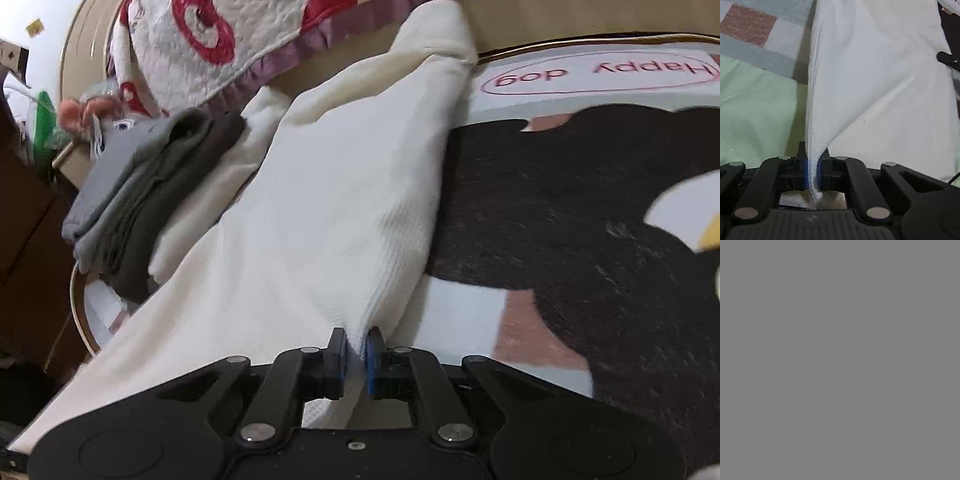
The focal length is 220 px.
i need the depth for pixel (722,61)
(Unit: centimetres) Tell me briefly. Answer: Seen from the camera, pixel (722,61) lies at a depth of 20.4 centimeters.
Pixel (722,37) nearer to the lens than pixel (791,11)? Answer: Yes.
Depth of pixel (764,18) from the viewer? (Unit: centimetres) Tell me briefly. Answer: Pixel (764,18) appears at a camera distance of 26.9 centimeters.
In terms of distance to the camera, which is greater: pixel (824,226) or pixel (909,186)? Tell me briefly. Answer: When pixel (824,226) and pixel (909,186) are compared by camera distance, the farther is pixel (909,186).
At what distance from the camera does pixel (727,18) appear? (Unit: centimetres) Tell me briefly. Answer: The estimated depth of pixel (727,18) from the camera is 24.6 centimeters.
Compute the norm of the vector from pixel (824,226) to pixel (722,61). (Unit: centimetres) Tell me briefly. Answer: Taking depth into account, pixel (824,226) and pixel (722,61) are 20.6 centimeters apart.
